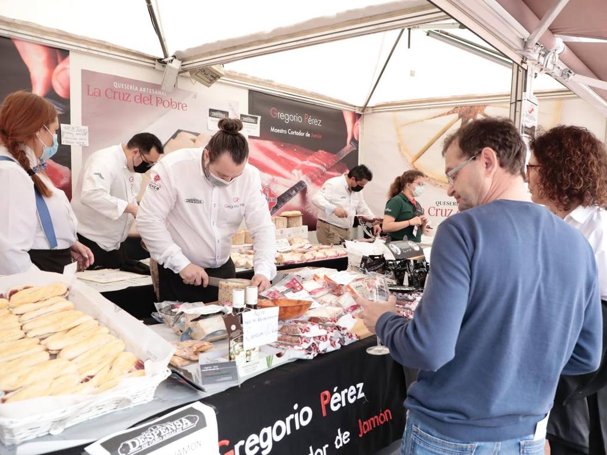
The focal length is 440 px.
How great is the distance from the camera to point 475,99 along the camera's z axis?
6.13 metres

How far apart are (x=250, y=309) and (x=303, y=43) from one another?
292 cm

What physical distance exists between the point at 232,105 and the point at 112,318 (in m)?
4.39

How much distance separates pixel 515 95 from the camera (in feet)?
9.92

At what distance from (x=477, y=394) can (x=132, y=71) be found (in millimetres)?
4527

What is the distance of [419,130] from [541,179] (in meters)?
5.12

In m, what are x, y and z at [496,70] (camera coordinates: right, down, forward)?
(2.63, -2.15, 5.94)

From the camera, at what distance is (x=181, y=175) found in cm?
246

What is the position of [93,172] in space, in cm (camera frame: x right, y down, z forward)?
(-184, -48, 399)

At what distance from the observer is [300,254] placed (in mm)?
4467

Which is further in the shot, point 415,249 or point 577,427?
point 415,249

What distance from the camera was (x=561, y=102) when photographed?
18.2ft

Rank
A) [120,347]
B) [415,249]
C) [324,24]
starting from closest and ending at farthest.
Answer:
[120,347], [415,249], [324,24]

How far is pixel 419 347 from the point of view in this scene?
1049 millimetres

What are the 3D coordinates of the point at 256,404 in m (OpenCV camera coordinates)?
(-0.15, 0.56, 1.41)

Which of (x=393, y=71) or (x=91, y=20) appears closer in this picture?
(x=91, y=20)

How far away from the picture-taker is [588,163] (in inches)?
68.8

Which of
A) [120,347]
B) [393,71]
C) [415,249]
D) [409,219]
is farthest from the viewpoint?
[393,71]

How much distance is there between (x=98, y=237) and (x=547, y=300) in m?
3.84

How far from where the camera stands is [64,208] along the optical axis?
90.2 inches

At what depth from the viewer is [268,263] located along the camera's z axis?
247cm

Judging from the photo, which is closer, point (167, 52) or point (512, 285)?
point (512, 285)

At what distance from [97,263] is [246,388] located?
3.11m
